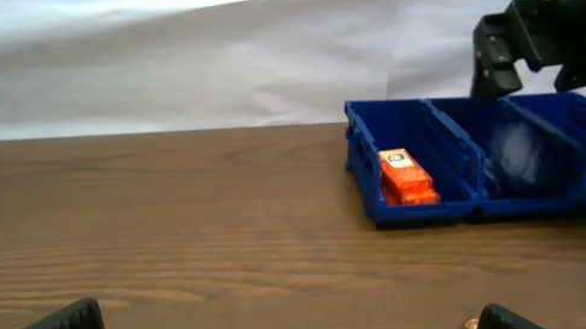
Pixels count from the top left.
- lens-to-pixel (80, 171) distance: 51 centimetres
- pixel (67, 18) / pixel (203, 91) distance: 21 centimetres
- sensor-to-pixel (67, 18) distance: 53 centimetres
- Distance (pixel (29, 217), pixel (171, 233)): 17 centimetres
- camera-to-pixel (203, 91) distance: 59 centimetres
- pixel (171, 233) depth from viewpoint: 39 centimetres
